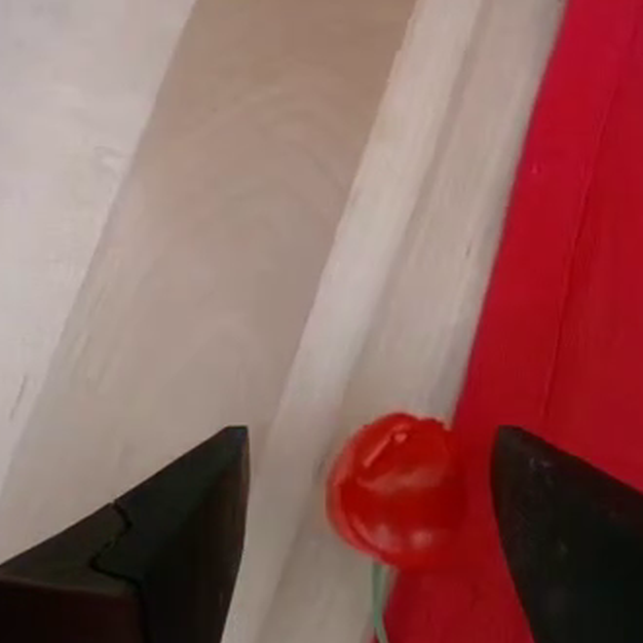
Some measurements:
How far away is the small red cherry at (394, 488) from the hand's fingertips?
7 mm
